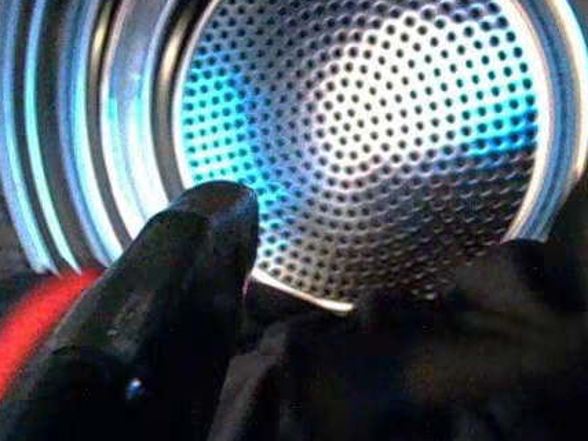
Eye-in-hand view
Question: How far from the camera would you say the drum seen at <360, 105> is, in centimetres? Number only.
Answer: 45.8

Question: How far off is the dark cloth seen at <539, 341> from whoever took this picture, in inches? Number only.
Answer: 4.7

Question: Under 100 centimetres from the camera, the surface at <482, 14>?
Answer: yes

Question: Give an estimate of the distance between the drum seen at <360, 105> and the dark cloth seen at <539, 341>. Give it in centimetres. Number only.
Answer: 36.1

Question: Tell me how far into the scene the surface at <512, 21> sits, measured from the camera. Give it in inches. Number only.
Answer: 15.1

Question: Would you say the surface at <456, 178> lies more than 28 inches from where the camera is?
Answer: no

